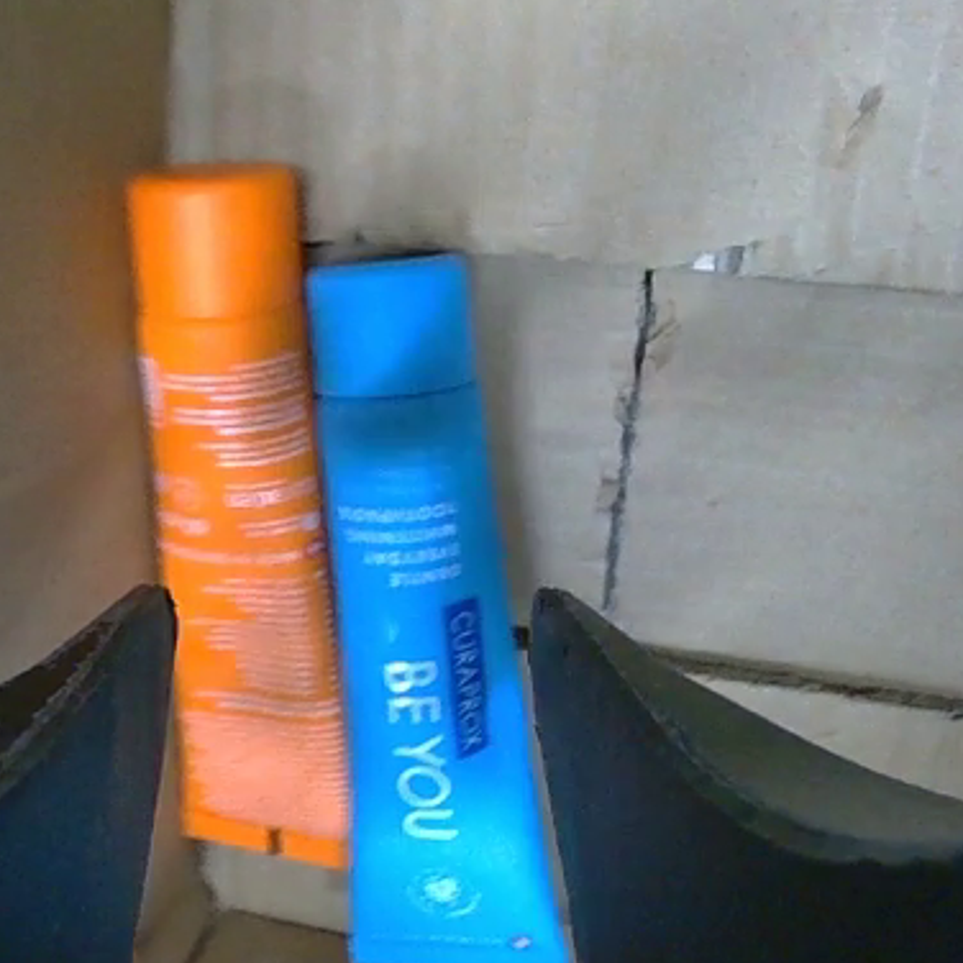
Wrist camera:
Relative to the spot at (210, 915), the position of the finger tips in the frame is higher.
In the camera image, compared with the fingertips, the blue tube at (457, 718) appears lower.
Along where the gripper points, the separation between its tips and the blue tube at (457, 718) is 15mm.
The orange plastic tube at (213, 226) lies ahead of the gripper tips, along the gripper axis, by 70mm.
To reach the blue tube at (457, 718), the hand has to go right.
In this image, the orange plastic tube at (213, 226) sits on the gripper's left.
